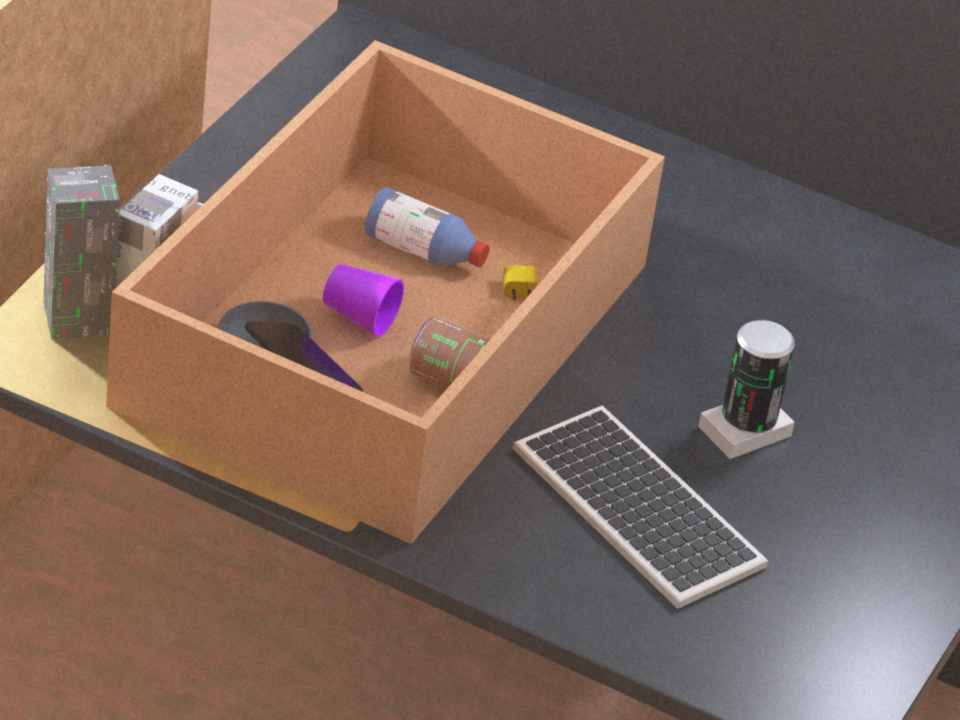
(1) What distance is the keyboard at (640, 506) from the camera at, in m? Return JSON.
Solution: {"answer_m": 3.84}
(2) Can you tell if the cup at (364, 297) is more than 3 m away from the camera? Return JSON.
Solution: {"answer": true}
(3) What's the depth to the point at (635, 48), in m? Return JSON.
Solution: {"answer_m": 4.38}
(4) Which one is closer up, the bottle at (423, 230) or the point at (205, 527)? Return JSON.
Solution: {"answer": "bottle at (423, 230)"}
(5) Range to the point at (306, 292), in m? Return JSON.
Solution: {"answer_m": 4.09}
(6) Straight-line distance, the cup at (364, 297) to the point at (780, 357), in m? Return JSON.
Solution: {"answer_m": 0.50}
